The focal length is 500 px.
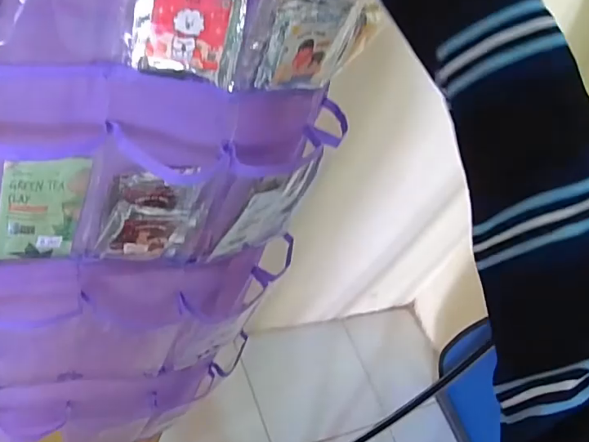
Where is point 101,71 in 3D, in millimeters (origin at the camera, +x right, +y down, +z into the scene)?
(-127, -105, 316)

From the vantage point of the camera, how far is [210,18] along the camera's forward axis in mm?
322

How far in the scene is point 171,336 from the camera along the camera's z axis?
49.2 centimetres

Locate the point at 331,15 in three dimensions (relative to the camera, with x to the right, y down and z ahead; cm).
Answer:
(3.7, -15.0, 35.5)

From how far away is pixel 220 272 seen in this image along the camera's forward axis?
0.50 meters

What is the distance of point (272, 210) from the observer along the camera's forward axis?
0.46 metres

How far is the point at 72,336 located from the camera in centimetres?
43.8

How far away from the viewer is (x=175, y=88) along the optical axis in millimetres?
344

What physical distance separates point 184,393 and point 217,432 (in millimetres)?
311

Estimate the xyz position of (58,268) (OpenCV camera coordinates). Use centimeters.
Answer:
(-20.4, 4.1, 40.1)

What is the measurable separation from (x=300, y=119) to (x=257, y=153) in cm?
5.7

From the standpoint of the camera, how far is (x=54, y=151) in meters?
0.31

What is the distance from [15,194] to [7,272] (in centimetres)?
8.3

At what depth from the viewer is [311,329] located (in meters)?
1.17

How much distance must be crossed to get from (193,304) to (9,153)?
10.17 inches

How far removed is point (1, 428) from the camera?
0.46 meters
